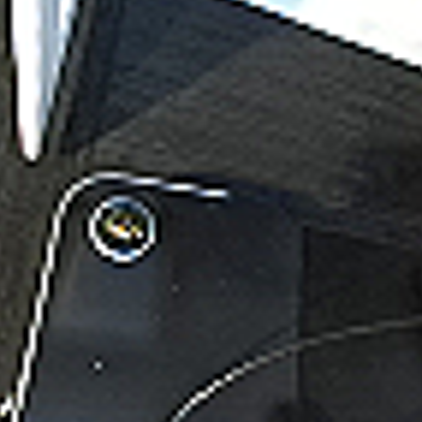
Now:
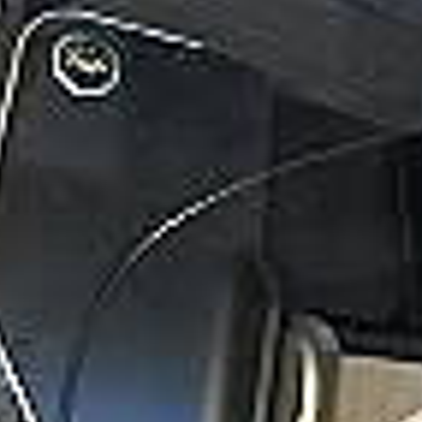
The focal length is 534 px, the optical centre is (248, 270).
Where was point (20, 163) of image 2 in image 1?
[61, 333]
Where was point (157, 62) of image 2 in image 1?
[191, 216]
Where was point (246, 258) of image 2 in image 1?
[283, 413]
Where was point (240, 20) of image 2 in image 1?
[261, 138]
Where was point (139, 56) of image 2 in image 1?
[173, 213]
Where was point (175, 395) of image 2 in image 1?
out of view
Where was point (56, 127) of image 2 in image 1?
[95, 295]
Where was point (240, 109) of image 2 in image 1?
[272, 257]
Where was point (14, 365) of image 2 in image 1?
out of view
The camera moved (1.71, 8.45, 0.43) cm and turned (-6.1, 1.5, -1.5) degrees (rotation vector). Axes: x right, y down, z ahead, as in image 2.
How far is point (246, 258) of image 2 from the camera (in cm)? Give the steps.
Same point in image 1: (283, 413)
Lens distortion: small
Corrected for the turn = (283, 413) rotated by (6.1, -1.5, 1.5) degrees = (265, 354)
Disparity in y = 354 - 258 = 96 px
Pixels from centre = 354 - 270 = 84 px
Depth = (focal length · move down - pixels from centre · move ahead) / disparity = (534 · 8.45 - 84 · 0.43) / 96 = (4512.3 - 36.12) / 96 = 4476.18 / 96 = 46.6 cm
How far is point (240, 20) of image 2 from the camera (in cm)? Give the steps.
Same point in image 1: (261, 138)
Lens distortion: small
Corrected for the turn = (261, 138) rotated by (6.1, -1.5, 1.5) degrees = (252, 76)
Disparity in y = 76 - 20 = 56 px
Pixels from centre = 76 - 270 = -194 px
Depth = (focal length · move down - pixels from centre · move ahead) / disparity = (534 · 8.45 - (-194) · 0.43) / 56 = (4512.3 - (-83.42)) / 56 = 4595.72 / 56 = 82.1 cm
